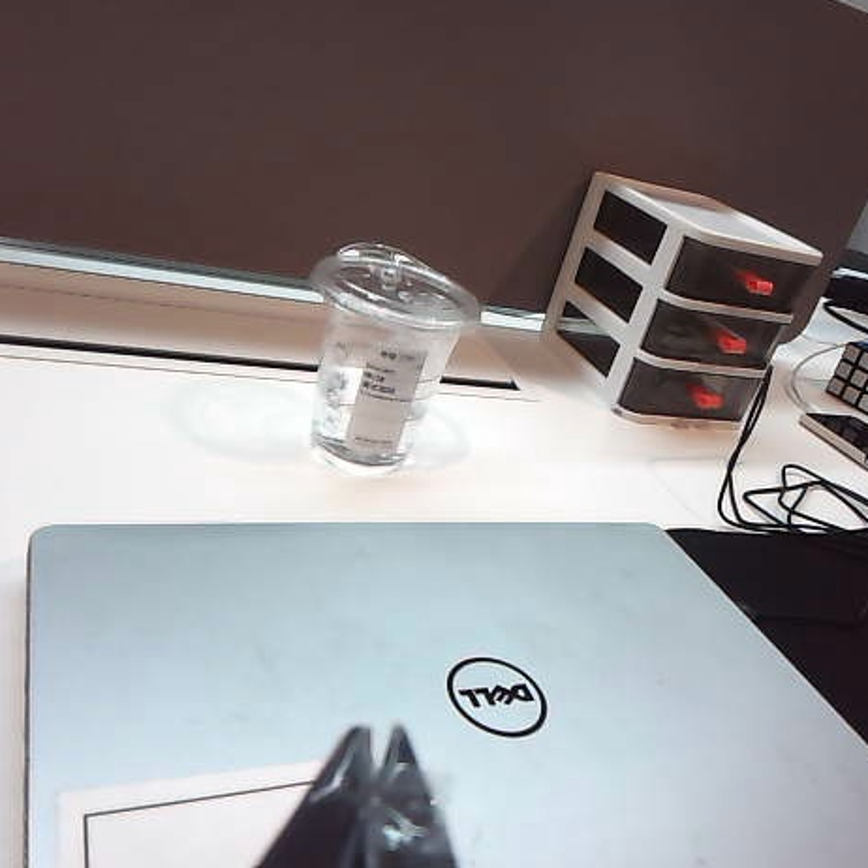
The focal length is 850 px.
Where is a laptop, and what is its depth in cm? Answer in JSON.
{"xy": [598, 713], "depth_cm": 33.7}
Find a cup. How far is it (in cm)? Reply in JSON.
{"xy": [397, 314], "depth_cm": 43.6}
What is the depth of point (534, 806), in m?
0.287
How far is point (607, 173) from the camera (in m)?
0.741
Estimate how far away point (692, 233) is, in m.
0.620
